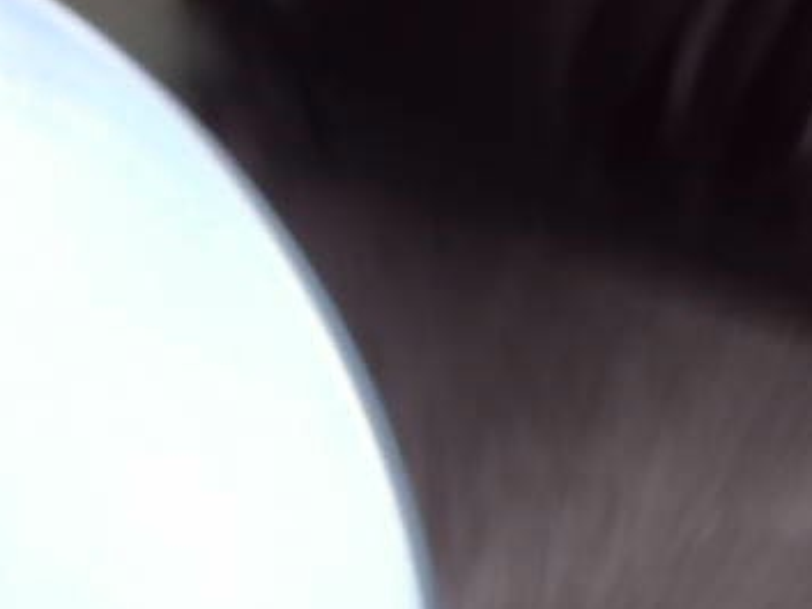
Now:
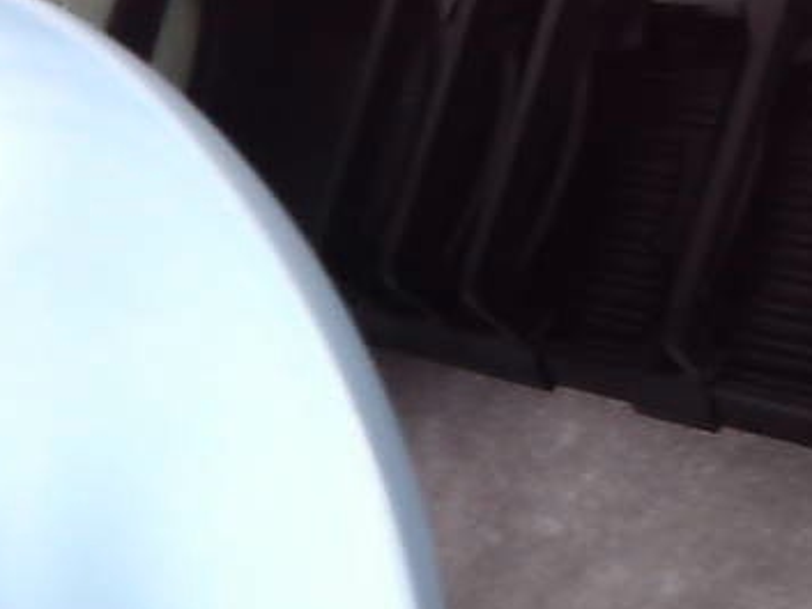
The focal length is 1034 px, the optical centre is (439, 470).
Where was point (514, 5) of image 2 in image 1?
out of view
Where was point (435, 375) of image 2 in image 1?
[598, 299]
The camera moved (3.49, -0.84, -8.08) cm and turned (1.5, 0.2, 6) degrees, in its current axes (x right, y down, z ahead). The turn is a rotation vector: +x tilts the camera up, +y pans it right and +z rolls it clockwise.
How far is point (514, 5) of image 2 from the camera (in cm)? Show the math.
In image 1: out of view, so can't triangulate
Depth ≈ 25.7 cm
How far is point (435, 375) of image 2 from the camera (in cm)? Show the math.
In image 1: (598, 299)
Lens distortion: small
Without the rotation = (598, 299) rotated by (-1.5, -0.2, -6) degrees = (576, 311)
Disparity in x = 576 - 435 = 141 px
Pixels from centre = 576 - 439 = 137 px
Depth = (focal length * move right - pixels from centre * move ahead) / disparity = (1034 * 3.49 - 137 * (-8.08)) / 141 = (3608.66 - (-1106.96)) / 141 = 4715.62 / 141 = 33.4 cm
